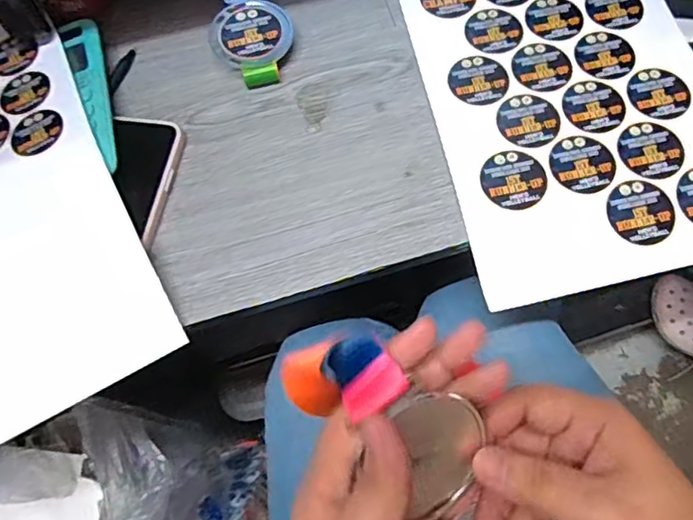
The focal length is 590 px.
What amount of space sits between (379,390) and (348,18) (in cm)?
34.7

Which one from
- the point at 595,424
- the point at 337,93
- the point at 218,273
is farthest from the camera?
the point at 337,93

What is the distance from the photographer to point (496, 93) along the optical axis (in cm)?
42.6

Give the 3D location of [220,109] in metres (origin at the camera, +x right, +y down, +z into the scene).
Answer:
(-0.097, -0.118, 0.459)

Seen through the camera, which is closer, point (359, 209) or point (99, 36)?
point (359, 209)

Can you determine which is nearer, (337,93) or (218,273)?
(218,273)

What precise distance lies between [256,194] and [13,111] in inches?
7.28

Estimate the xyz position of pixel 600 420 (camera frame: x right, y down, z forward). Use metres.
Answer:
(0.115, 0.072, 0.262)

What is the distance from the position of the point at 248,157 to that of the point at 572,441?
0.970ft

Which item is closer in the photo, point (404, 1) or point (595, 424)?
point (595, 424)

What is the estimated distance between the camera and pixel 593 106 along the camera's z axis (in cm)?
41.2

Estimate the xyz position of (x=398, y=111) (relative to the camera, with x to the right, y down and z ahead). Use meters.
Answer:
(0.040, -0.113, 0.434)

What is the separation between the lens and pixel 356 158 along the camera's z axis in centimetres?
43.0

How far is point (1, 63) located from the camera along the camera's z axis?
464mm

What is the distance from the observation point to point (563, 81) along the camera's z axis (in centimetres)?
42.1

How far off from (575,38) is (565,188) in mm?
137

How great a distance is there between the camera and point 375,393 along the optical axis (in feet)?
0.764

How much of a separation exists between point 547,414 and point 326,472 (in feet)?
0.339

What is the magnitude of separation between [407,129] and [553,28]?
0.150m

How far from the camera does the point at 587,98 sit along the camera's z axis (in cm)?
41.5

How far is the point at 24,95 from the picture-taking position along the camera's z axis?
44.8cm

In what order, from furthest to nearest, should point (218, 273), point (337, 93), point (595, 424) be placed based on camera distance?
point (337, 93), point (218, 273), point (595, 424)

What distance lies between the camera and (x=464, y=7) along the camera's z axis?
460mm
